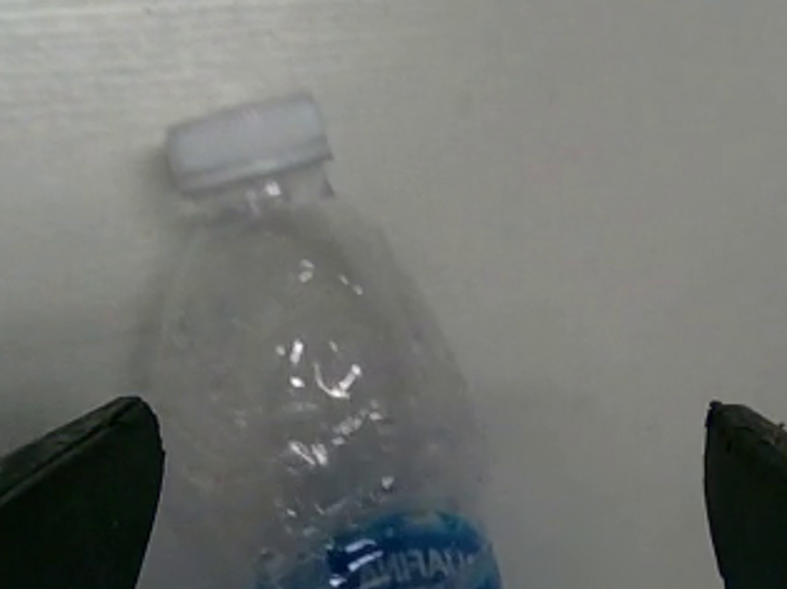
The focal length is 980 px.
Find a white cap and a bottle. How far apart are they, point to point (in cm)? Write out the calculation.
White cap: pixel (273, 136), depth ≈ 22.4 cm
Bottle: pixel (323, 440), depth ≈ 22.5 cm
Gap in the image plane ≈ 7.1 cm
Depth gap = 22.5 − 22.4 = 0.1 cm
Straight-line distance = √(gap in the image plane² + depth gap²) = √(7.1² + 0.1²) = 7.1 cm
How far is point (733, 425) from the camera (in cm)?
13.5
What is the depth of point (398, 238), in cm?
24.5
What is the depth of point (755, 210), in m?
0.283
